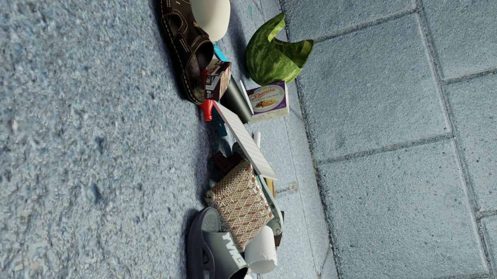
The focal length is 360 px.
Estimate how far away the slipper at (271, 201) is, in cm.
93.4
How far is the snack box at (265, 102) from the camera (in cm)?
120.3
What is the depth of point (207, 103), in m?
0.788
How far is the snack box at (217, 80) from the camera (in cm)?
77.9
